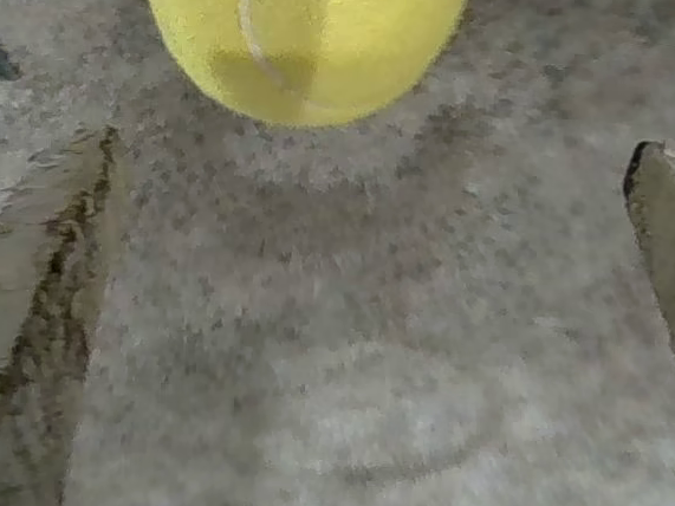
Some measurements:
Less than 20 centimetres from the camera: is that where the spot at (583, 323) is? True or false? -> false
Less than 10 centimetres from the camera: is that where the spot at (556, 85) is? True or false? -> false
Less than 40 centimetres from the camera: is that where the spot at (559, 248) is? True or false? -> true
